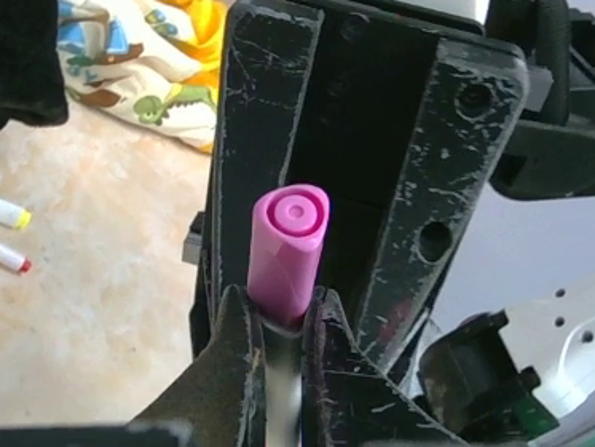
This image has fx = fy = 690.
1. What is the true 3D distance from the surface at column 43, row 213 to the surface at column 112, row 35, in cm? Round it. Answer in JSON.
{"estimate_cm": 16}
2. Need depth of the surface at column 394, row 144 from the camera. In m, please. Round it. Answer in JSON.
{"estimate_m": 0.17}
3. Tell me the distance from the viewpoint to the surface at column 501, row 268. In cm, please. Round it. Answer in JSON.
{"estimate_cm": 77}
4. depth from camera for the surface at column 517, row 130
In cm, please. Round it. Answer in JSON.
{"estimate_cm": 25}
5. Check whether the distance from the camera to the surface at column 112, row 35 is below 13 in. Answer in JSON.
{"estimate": false}
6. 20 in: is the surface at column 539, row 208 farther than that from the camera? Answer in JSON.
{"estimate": true}
